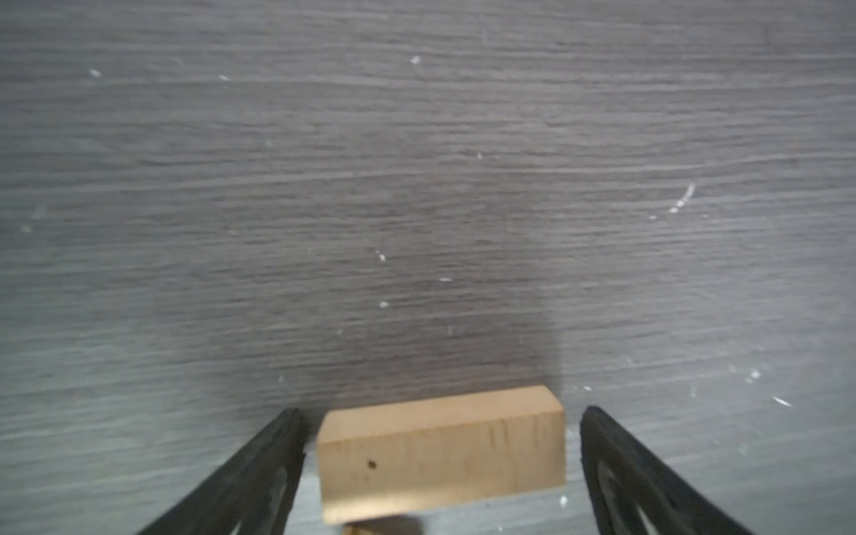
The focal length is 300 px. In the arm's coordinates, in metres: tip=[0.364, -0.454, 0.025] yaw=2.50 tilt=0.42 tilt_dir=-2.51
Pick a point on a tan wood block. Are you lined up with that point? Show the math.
Tan wood block: at (442, 451)
Spot straight below the gripper: (433, 430)
Error right in the picture ≈ 0.002 m
Error up in the picture ≈ -0.002 m
Picture right, in the arm's axes = (cos(yaw), sin(yaw)) = (cos(2.50), sin(2.50)) = (-0.801, 0.598)
Picture up, in the arm's axes = (-sin(yaw), cos(yaw)) = (-0.598, -0.801)
Move = error right · picture right + error up · picture up = 0.002 · (-0.801, 0.598) + (-0.002) · (-0.598, -0.801) = (0.000, 0.003) m
Target = tip + move = (0.364, -0.454) + (0.000, 0.003) = (0.364, -0.451) m
Distance to move = √(0.000² + 0.003²) = 0.003 m
Lined up (within 0.02 m)? 0.003 < 0.02, so yes
